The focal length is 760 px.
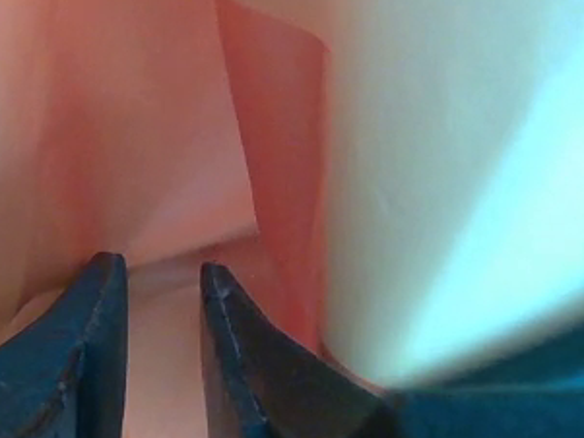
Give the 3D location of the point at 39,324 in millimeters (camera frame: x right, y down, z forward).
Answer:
(-35, 15, 102)

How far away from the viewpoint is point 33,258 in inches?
5.45

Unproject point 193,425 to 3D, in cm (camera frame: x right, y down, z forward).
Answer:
(-2.3, 4.7, 17.5)

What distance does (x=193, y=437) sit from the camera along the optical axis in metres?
0.176

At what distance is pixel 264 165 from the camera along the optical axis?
0.562 ft

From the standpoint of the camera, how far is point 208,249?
0.553 feet

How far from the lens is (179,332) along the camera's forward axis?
0.548 ft

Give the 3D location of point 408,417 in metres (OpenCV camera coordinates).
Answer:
(0.005, 0.009, 0.036)

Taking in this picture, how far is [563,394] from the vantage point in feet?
0.123

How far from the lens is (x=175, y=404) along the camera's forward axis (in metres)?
0.171

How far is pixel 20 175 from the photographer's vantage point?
5.22 inches

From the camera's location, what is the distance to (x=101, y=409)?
0.089 m
